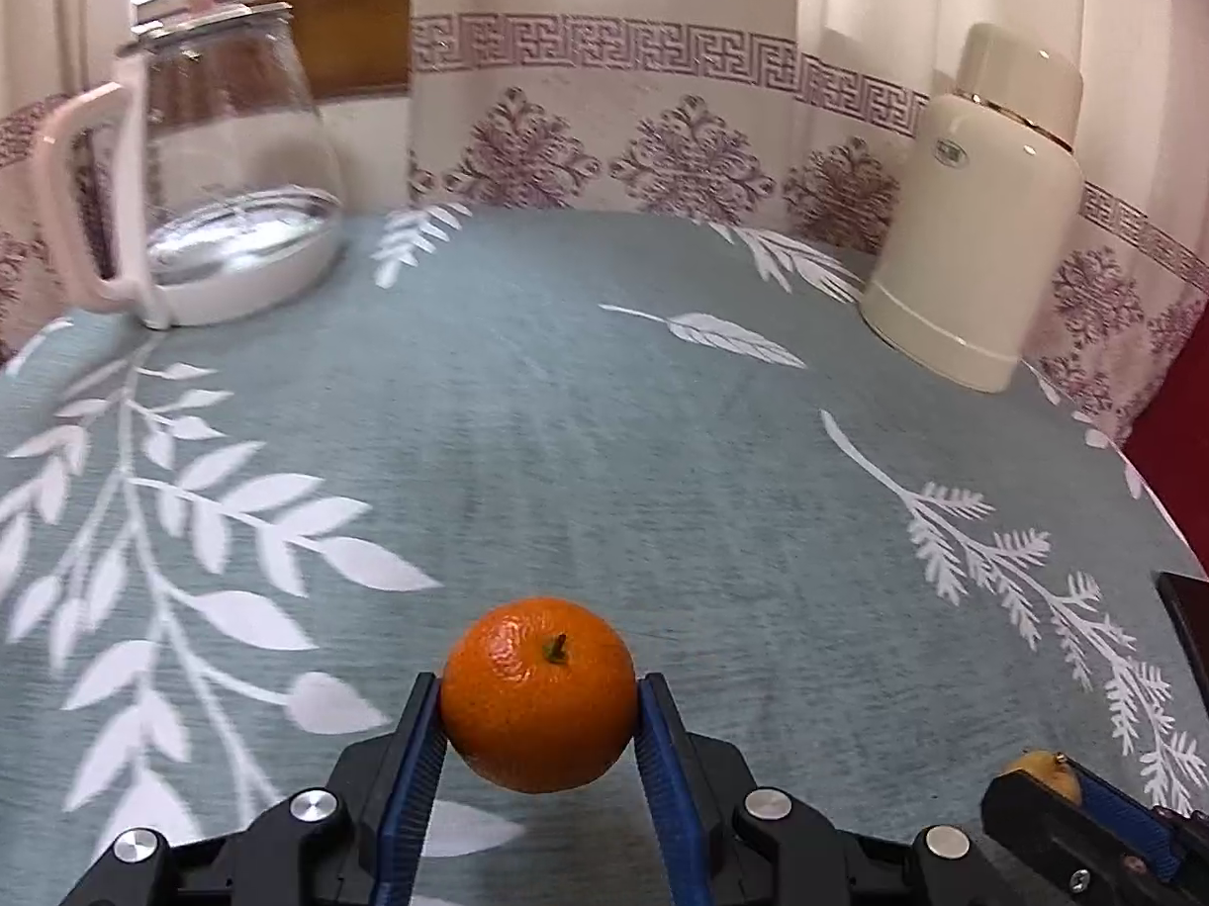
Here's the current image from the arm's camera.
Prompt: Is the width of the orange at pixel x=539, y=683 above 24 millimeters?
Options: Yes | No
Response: Yes

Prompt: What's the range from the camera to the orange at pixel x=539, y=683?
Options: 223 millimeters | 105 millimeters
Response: 105 millimeters

